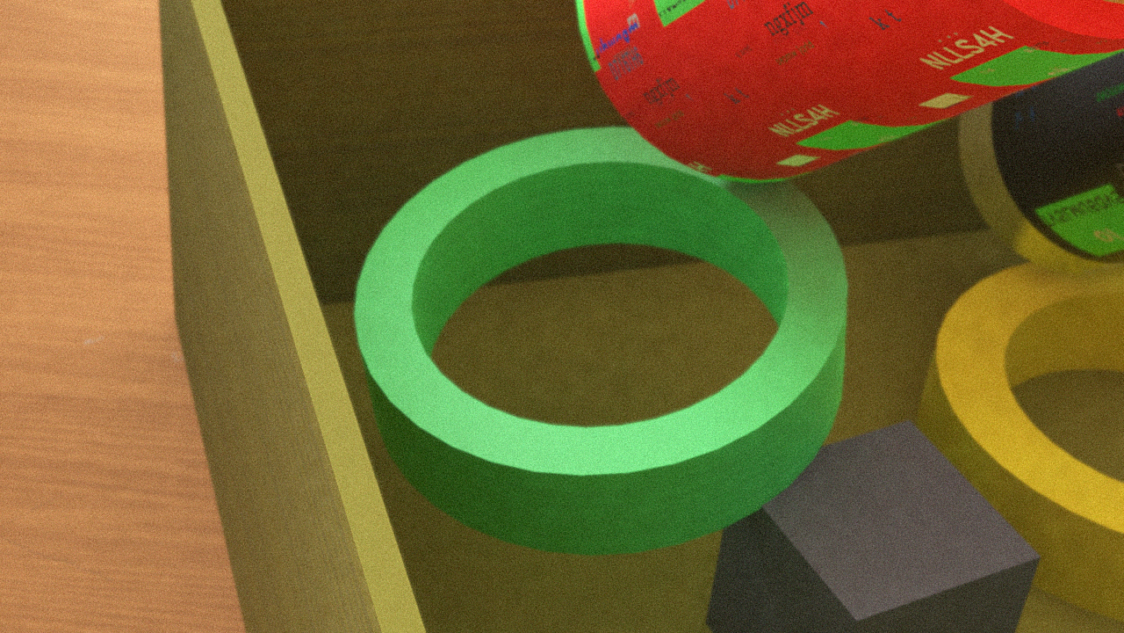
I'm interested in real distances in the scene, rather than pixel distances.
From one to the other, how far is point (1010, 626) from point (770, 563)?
0.05m

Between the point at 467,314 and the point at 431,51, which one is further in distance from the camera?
the point at 467,314

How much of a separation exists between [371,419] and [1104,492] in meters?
0.17

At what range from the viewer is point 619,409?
0.45 m

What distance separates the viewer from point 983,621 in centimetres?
36.0

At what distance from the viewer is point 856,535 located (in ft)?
1.17

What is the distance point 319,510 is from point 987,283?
243 millimetres

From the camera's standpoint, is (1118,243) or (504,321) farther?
(504,321)

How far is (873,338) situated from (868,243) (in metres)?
0.04

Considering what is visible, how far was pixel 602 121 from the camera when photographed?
0.46 m

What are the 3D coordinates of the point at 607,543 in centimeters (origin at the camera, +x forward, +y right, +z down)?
(35.4, 0.9, 4.3)

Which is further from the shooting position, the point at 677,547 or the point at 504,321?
the point at 504,321

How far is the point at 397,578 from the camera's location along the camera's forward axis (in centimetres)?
23.5

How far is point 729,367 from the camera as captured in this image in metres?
0.46

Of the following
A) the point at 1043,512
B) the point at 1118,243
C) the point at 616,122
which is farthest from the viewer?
the point at 616,122

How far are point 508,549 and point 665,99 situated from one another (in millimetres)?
108

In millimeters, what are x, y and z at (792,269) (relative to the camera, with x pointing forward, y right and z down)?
(373, 46, -9)

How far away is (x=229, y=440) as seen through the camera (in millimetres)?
373

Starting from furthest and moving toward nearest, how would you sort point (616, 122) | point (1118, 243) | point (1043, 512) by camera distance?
point (616, 122), point (1118, 243), point (1043, 512)

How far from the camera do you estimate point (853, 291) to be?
49.5cm

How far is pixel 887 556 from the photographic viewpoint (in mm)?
353

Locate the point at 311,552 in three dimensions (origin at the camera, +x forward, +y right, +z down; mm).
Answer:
(279, -38, 35)

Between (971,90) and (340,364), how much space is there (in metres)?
0.20
